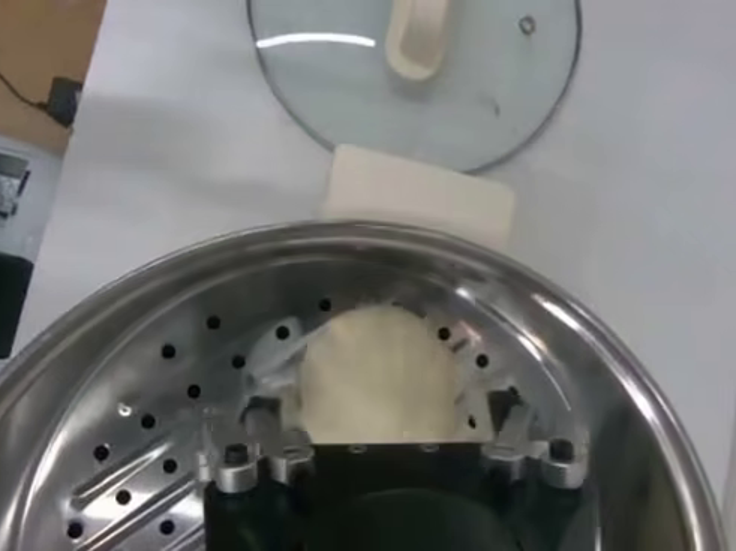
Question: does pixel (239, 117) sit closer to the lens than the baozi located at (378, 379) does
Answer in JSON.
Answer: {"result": false}

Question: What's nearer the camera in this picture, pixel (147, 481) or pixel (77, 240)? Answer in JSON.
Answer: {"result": "pixel (147, 481)"}

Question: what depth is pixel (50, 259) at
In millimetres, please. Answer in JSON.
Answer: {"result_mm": 358}

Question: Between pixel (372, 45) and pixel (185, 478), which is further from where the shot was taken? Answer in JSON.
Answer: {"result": "pixel (372, 45)"}

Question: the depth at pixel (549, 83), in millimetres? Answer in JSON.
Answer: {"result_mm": 408}

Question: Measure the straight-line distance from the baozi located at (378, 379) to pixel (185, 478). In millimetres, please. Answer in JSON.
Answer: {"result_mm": 115}

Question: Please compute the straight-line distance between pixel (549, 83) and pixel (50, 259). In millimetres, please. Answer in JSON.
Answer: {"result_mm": 411}

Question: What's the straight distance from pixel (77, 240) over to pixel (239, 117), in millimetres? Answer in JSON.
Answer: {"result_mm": 151}

